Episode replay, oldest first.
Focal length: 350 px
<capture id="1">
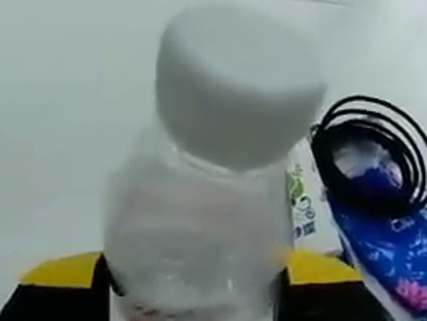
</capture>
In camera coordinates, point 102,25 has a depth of 36 cm.
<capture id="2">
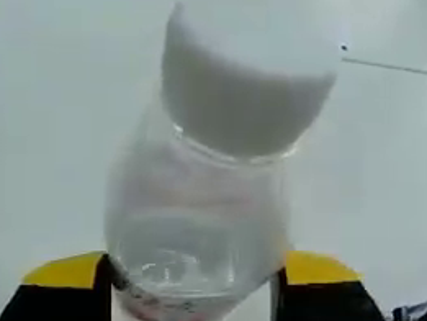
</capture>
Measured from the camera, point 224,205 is 7 cm away.
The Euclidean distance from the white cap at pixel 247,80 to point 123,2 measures 40 cm.
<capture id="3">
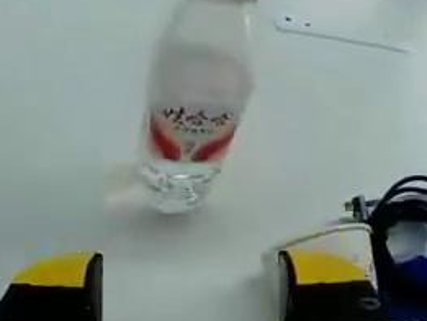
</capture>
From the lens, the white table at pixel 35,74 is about 30 cm away.
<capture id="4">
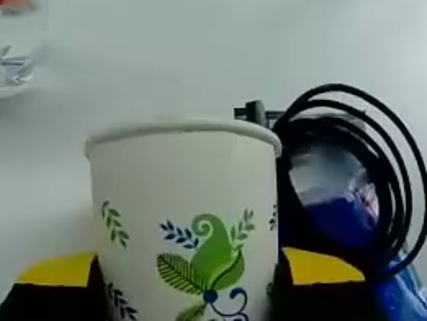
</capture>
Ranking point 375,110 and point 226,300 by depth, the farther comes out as point 375,110.
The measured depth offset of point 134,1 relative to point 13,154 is 8 cm.
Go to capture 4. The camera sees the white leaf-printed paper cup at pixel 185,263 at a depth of 9 cm.
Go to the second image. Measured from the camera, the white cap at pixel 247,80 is 5 cm away.
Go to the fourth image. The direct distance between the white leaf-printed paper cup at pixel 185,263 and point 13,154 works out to 11 cm.
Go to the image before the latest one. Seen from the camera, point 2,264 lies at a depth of 18 cm.
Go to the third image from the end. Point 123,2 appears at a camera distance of 39 cm.
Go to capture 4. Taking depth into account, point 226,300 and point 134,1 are 21 cm apart.
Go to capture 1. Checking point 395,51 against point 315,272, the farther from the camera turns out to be point 395,51.
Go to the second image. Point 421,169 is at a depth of 31 cm.
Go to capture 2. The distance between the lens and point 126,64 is 31 cm.
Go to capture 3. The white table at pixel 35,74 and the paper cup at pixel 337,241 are 30 cm apart.
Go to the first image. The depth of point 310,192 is 19 cm.
